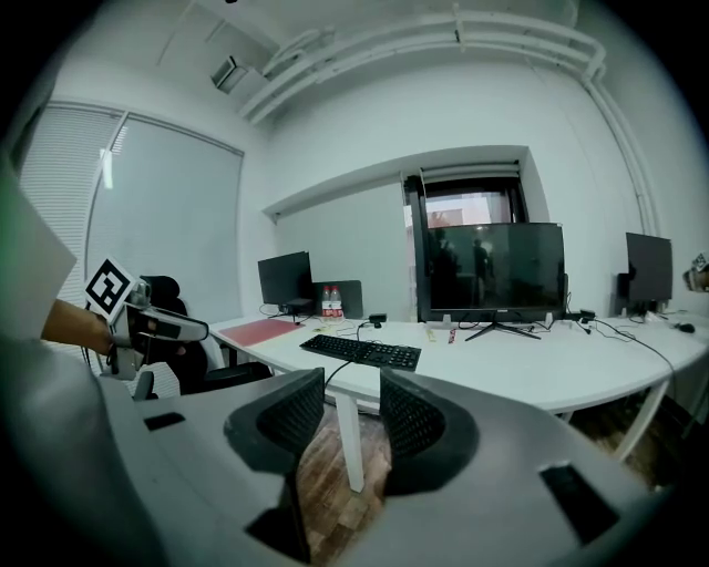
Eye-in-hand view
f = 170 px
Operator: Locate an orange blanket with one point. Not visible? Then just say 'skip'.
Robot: skip
Operator: Give the depth of the point at (228, 250) relative to the camera. (in m) Tell me briefly.
Robot: Somewhere near 1.200 m.
Operator: At what distance from the camera does the keyboard appear (m)? Tell me briefly. Not visible? Then just say 'skip'.
Robot: About 0.541 m.
